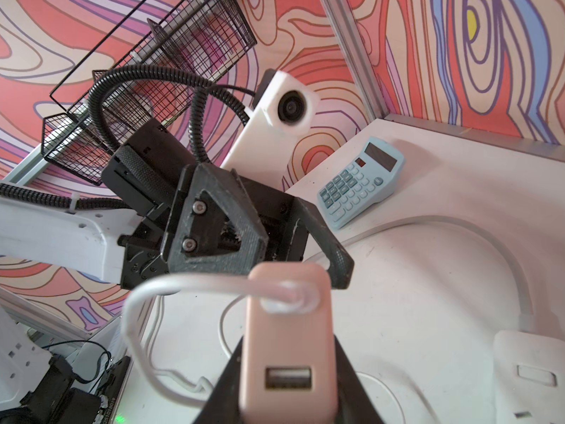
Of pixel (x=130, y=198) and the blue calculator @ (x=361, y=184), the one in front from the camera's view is pixel (x=130, y=198).
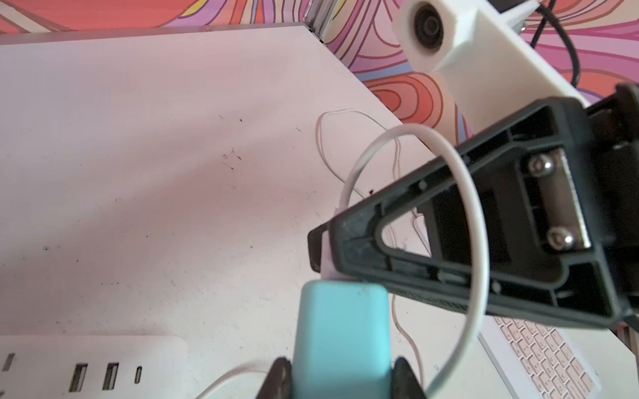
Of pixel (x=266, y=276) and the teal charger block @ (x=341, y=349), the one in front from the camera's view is the teal charger block @ (x=341, y=349).
